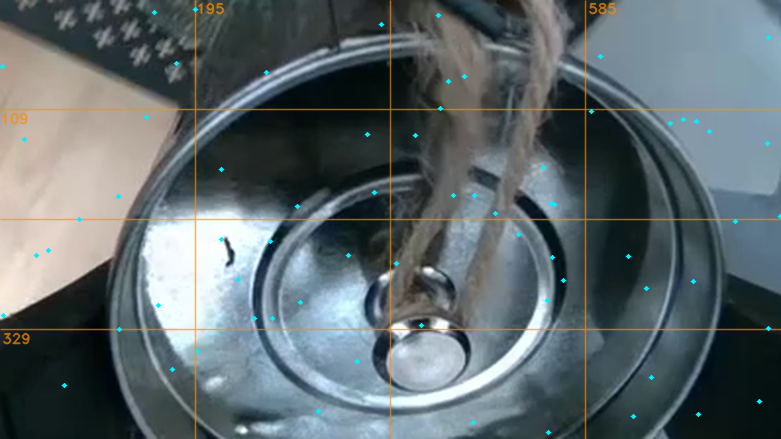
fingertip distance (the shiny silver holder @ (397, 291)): 1 inch
